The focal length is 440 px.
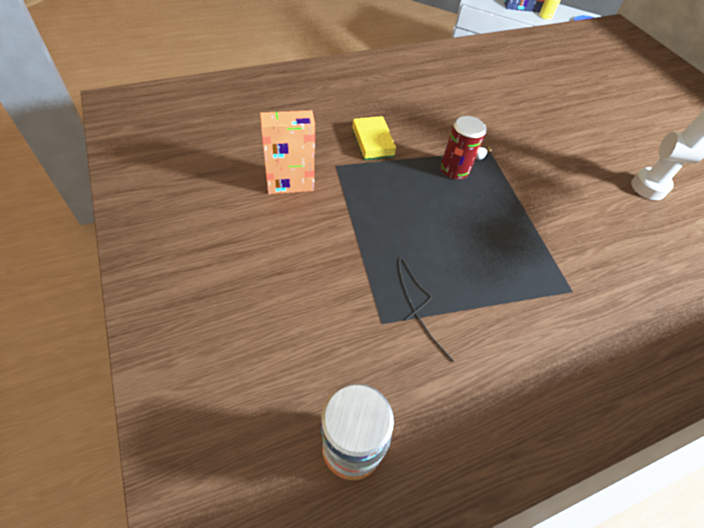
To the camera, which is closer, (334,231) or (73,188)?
(334,231)

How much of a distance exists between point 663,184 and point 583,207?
18.6cm

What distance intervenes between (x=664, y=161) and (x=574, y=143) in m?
0.20

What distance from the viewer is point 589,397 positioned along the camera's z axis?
0.71 metres

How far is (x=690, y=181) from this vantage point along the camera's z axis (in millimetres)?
1033

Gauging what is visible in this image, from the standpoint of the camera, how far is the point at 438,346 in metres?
0.73

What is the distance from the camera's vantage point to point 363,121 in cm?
101.8

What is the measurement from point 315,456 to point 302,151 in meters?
0.53

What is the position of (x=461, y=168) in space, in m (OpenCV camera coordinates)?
(0.233, -0.203, 0.941)

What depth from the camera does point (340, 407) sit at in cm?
52.5

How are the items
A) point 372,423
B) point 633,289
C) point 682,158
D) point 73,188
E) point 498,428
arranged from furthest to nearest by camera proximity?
point 73,188, point 682,158, point 633,289, point 498,428, point 372,423

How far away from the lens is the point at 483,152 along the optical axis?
99.8 cm

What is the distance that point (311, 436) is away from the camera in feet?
2.09

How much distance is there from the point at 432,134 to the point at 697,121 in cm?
51.5

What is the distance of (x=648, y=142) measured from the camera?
110.9cm

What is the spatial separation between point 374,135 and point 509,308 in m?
0.48

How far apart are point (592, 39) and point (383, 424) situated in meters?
1.45

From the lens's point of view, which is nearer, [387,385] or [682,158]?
[387,385]

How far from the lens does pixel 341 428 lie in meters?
0.51

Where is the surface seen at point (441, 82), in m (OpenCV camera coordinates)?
(0.240, -0.488, 1.190)

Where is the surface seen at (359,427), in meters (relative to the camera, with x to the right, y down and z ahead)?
(0.009, 0.189, 0.514)

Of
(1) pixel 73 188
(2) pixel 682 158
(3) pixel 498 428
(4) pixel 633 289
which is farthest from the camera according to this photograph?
(1) pixel 73 188

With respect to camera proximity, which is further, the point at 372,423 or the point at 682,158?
the point at 682,158
